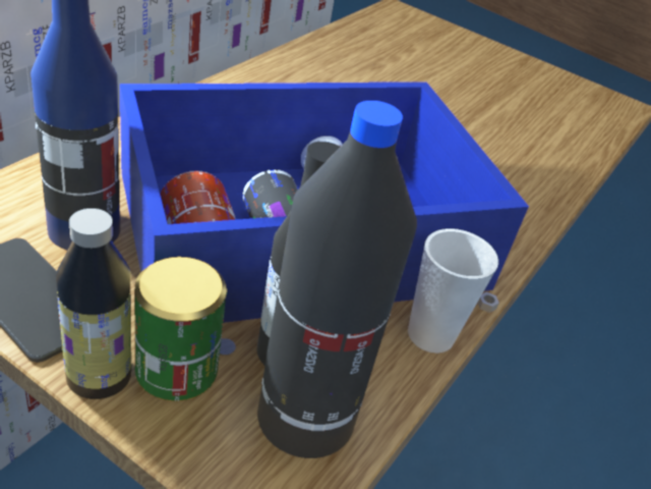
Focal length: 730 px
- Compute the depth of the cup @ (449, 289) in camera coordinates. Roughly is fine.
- 0.67 m from the camera.
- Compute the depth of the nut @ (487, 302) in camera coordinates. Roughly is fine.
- 0.81 m from the camera.
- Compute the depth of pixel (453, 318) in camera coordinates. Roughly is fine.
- 0.70 m from the camera.
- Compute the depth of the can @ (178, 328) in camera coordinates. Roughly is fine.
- 0.58 m from the camera.
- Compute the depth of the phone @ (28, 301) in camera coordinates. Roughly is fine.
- 0.69 m from the camera.
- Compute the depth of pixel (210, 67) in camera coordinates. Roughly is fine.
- 1.31 m from the camera.
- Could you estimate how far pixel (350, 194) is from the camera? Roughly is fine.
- It's roughly 0.47 m from the lens.
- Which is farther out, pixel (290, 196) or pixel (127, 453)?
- Pixel (290, 196) is more distant.
